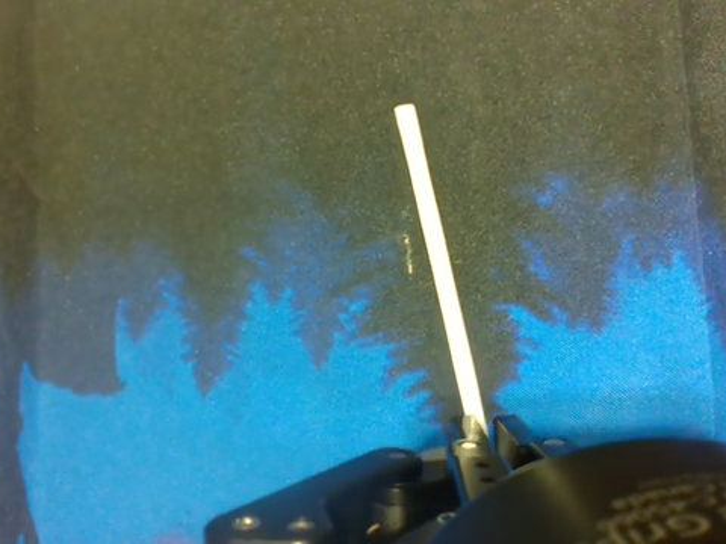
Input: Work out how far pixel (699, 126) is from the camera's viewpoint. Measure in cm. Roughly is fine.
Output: It's about 22 centimetres away.
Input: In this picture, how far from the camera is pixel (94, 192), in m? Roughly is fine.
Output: I'd say 0.24 metres.
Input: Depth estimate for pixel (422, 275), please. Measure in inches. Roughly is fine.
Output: Its depth is about 9 inches.
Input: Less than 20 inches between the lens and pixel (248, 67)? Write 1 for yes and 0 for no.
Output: 1
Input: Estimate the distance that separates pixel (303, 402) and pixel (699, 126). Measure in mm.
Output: It comes to 157 millimetres.
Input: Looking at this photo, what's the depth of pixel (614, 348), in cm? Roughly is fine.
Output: The camera is 22 centimetres from pixel (614, 348).
